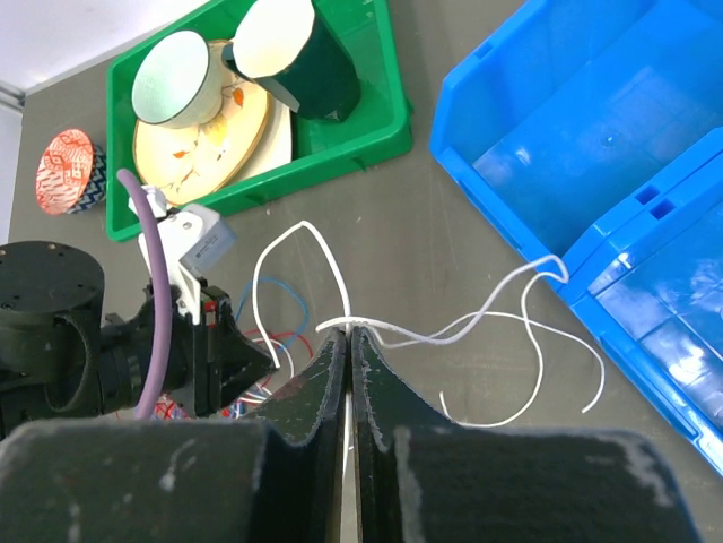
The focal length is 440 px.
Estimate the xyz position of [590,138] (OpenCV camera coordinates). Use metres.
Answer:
(0.187, -0.111, 0.358)

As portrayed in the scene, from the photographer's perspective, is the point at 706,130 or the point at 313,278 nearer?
the point at 706,130

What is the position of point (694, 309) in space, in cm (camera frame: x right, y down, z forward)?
(23.6, 2.4, 31.0)

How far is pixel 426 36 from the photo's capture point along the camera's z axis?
44.2 cm

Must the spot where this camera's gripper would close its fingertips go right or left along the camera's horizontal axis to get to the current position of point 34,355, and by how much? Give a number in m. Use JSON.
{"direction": "left", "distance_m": 0.160}

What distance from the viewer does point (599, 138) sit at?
1.165 feet

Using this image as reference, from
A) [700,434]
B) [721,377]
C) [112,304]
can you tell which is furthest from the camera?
[112,304]

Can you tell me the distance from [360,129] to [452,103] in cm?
15.9

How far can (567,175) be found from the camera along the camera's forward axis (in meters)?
0.361

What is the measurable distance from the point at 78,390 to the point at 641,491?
0.954 feet

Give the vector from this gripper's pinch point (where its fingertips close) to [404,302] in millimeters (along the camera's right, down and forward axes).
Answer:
(43, 5, 256)

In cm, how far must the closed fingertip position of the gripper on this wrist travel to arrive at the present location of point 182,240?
17.9

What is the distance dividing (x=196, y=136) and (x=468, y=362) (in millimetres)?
401

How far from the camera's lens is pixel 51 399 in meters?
0.247

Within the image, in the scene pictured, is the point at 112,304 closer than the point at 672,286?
No

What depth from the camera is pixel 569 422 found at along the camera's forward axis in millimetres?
334

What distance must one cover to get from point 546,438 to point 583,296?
0.948 feet

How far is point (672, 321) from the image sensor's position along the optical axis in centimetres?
31.4

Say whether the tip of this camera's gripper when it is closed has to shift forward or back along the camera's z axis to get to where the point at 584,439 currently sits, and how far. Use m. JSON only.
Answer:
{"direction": "back", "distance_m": 0.116}

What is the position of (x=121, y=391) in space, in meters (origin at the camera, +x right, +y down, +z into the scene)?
(-0.151, 0.074, 0.277)

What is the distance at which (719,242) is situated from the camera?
310 mm

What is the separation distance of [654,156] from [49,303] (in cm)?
41.0

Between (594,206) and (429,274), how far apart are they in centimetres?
14.4

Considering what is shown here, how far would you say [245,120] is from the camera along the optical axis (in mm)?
489

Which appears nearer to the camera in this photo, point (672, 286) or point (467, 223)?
point (672, 286)

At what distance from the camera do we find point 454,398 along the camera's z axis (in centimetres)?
37.3

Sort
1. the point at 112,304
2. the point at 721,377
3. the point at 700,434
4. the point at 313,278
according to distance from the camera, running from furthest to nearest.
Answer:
the point at 112,304
the point at 313,278
the point at 721,377
the point at 700,434
